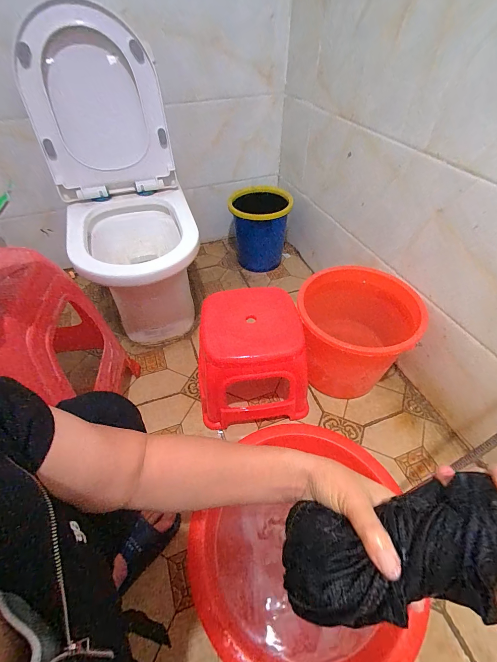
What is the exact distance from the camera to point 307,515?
302 mm

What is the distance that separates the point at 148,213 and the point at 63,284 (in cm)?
47.1

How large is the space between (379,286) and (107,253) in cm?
84.7

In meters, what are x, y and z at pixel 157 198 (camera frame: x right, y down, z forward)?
(-0.288, -0.420, 0.956)

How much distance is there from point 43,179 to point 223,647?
4.057 ft

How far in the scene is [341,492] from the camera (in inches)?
11.43

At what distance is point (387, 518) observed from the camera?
261 millimetres

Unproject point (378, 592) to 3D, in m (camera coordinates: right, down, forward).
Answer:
(0.100, 0.202, 0.234)

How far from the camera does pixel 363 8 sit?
2.373 feet

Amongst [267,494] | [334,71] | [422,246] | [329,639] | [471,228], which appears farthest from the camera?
[334,71]

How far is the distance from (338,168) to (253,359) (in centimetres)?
77.3

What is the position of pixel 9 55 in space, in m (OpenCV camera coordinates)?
(-0.549, -0.634, 0.694)

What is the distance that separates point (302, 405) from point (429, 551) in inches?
25.33

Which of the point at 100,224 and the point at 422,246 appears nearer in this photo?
the point at 422,246

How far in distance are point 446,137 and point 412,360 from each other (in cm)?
56.6

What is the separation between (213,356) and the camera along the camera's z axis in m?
0.714

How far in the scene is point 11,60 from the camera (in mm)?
703

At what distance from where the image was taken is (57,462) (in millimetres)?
283

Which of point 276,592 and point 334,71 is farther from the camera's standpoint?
point 334,71

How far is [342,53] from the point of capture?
844 millimetres

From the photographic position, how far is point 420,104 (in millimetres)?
679

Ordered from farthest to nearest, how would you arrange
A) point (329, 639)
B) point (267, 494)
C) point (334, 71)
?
point (334, 71)
point (329, 639)
point (267, 494)
